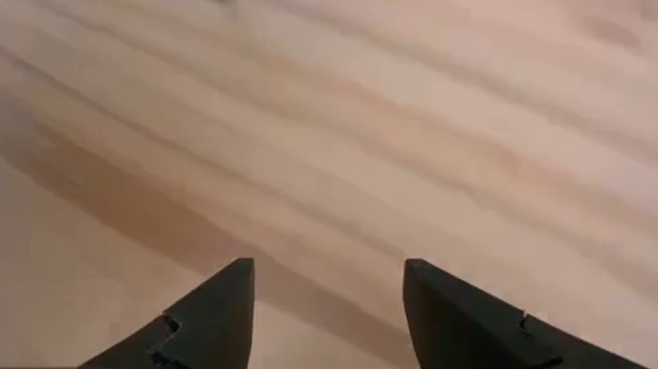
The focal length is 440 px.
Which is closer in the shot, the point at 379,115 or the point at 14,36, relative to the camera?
the point at 379,115

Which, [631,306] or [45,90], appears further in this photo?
[45,90]

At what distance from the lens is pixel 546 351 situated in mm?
65

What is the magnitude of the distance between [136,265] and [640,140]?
23.4cm

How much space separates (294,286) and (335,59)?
0.117 metres

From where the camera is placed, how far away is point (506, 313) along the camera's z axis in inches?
3.07

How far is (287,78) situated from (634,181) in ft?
0.533

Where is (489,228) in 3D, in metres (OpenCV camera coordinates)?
(0.068, 0.019, 0.195)

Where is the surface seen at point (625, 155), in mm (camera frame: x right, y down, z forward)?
(127, -12, 202)

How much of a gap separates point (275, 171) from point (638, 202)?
6.13 inches

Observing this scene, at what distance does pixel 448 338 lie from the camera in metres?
0.085

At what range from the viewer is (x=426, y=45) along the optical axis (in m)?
0.229

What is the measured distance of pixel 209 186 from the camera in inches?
8.39

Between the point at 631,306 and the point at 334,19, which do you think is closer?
the point at 631,306

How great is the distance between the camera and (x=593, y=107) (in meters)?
0.211

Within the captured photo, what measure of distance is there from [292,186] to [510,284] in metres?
0.103

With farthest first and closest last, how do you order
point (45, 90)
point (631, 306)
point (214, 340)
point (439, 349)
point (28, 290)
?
point (45, 90)
point (28, 290)
point (631, 306)
point (439, 349)
point (214, 340)

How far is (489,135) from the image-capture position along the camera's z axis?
8.26 inches

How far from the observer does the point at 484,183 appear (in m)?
0.202

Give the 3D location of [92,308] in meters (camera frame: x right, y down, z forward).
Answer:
(-0.111, 0.058, 0.197)

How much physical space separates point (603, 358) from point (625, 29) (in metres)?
0.213

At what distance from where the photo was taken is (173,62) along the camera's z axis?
9.51 inches

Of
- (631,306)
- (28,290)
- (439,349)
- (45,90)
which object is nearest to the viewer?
(439,349)
